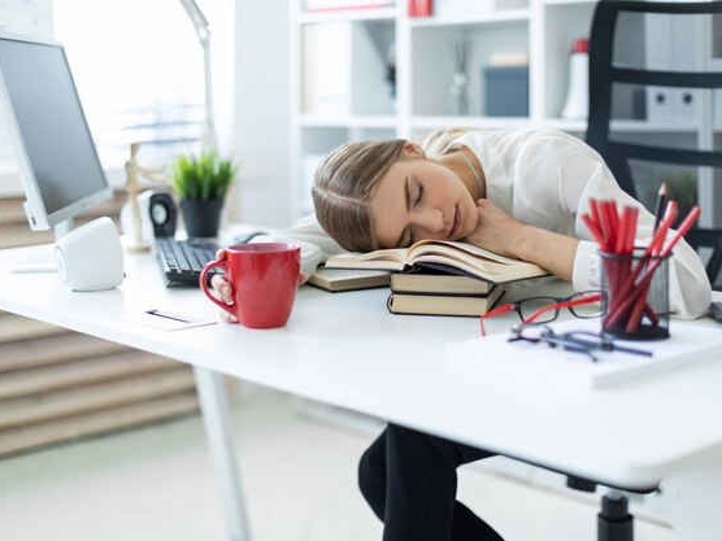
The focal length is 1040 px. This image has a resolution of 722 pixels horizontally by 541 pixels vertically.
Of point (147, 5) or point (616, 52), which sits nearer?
point (616, 52)

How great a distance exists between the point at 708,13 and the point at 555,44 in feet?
2.21

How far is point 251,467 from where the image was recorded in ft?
9.03

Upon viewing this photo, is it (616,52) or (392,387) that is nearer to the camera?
(392,387)

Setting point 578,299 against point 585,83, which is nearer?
point 578,299

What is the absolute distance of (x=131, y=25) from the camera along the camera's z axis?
3093 millimetres

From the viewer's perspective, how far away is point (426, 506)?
4.23 ft

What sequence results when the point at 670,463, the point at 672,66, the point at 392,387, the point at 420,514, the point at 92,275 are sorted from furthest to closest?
1. the point at 672,66
2. the point at 92,275
3. the point at 420,514
4. the point at 392,387
5. the point at 670,463

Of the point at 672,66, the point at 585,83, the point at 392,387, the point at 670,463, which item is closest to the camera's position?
the point at 670,463

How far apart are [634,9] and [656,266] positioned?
118 centimetres

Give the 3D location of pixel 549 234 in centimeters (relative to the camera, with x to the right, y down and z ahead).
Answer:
(25, -5, 140)

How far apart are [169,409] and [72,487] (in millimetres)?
534

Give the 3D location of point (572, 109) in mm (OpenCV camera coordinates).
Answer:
(527, -402, 2602)

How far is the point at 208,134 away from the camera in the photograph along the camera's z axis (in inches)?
94.4

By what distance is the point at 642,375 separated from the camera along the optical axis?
0.98 m

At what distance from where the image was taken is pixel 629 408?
0.89m

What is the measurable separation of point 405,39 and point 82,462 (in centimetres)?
146

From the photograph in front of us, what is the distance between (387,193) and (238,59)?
77.2 inches

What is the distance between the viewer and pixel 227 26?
323cm

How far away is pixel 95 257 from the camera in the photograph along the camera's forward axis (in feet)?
5.07

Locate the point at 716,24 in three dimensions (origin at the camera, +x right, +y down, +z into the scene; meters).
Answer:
(0.69, -0.48, 2.01)

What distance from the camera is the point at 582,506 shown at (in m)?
2.52

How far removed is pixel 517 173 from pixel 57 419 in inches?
71.7
